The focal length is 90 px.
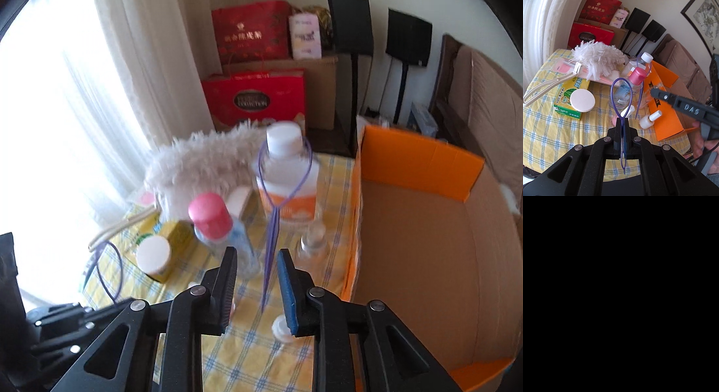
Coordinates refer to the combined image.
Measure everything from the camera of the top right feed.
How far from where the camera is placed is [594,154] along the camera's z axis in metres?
0.057

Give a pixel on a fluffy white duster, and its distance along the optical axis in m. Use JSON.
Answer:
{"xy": [597, 60], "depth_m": 0.182}

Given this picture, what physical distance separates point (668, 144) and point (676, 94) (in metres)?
0.307

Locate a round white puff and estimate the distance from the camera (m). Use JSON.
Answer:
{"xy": [582, 101], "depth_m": 0.163}

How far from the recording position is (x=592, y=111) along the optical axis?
0.209 m

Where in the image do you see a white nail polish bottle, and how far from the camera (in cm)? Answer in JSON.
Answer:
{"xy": [647, 120], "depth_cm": 22.3}

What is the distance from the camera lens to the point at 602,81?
214 millimetres

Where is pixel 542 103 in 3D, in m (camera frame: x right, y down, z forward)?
(-0.183, 0.013, 0.157)

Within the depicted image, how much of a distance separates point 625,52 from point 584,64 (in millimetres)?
1020

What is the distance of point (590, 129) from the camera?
0.183 m

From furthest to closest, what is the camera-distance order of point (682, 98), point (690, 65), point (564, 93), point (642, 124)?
point (690, 65) → point (642, 124) → point (564, 93) → point (682, 98)

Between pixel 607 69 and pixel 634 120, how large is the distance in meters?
0.155

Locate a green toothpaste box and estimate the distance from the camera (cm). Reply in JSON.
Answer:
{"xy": [562, 105], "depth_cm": 14.2}

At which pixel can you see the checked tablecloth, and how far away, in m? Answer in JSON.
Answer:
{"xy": [547, 129], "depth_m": 0.136}

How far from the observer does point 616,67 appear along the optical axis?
0.274m

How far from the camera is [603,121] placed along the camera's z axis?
20.8 cm

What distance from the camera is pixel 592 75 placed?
18.5 centimetres

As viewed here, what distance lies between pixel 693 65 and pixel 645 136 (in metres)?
1.367

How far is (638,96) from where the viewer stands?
1.059 ft

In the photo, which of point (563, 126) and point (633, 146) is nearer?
point (633, 146)

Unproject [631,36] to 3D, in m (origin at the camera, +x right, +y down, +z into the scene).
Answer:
(0.118, -0.704, 0.884)
